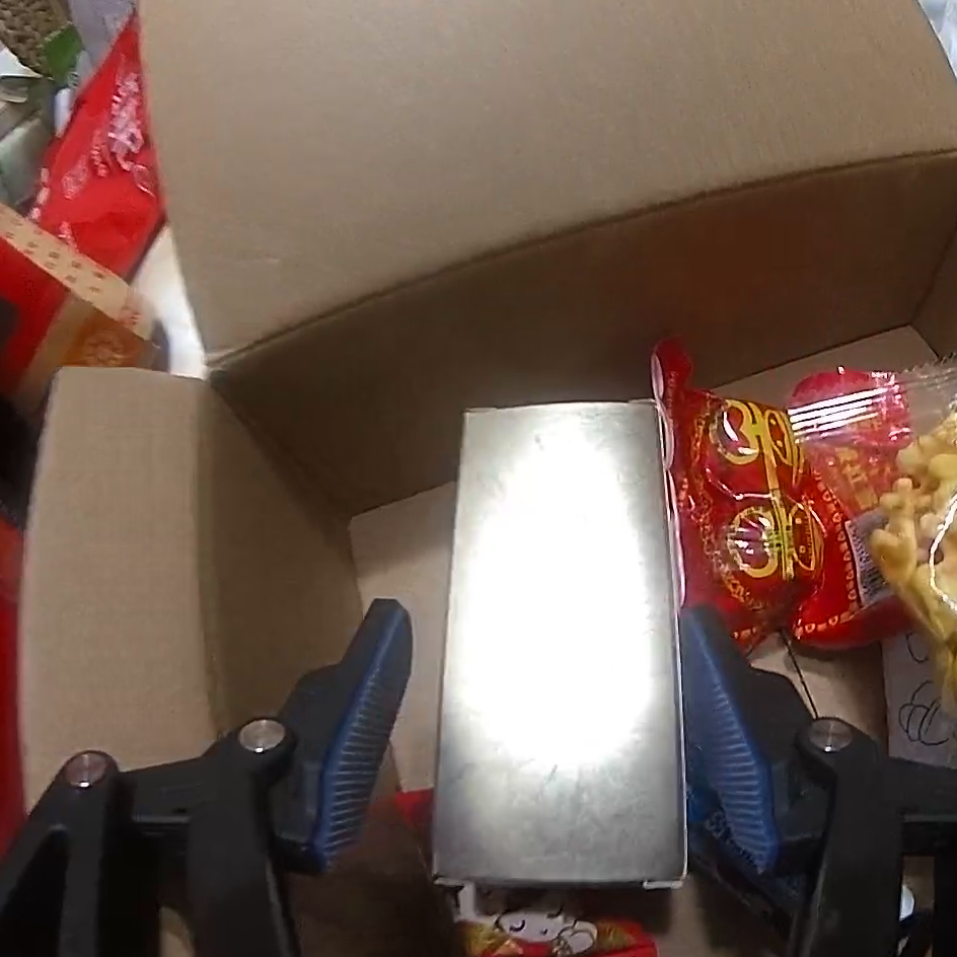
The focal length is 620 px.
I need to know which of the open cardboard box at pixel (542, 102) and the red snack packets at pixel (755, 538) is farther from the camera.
red snack packets

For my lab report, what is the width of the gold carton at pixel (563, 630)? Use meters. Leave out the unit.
0.044

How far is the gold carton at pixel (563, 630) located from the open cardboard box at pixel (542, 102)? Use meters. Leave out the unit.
0.115

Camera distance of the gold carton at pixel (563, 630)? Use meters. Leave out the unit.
0.112

